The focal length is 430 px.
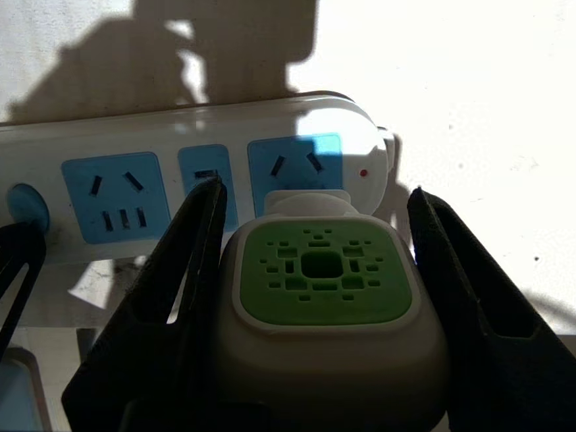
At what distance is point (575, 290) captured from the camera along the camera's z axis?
264 millimetres

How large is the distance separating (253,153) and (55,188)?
82 millimetres

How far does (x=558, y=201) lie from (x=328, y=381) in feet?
0.729

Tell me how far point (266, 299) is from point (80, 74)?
6.07 inches

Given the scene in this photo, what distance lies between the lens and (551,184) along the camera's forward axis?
23.4cm

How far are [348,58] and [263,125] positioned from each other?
2.21 inches

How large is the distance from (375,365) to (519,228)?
20.5cm

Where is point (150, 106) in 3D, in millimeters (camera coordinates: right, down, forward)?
(-63, -50, 192)

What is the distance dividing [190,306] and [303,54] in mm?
141

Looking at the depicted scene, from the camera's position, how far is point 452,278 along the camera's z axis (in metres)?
0.092

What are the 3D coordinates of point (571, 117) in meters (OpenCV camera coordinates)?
(0.144, -0.050, 0.215)

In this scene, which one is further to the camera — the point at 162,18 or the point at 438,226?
the point at 162,18

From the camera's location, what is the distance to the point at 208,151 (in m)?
0.169

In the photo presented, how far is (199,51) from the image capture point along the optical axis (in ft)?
0.604

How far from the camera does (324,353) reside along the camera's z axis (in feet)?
0.251

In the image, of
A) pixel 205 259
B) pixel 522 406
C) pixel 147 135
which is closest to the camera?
pixel 522 406

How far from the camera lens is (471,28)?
188mm

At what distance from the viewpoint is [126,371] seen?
2.74 inches

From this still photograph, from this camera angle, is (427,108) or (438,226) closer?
(438,226)

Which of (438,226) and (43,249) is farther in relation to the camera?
(43,249)

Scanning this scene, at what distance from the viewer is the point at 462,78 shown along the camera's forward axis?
0.655ft

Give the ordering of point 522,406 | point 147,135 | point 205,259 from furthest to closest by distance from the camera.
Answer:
point 147,135 → point 205,259 → point 522,406

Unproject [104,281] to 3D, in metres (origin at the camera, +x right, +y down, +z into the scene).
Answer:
(-0.100, 0.035, 0.228)
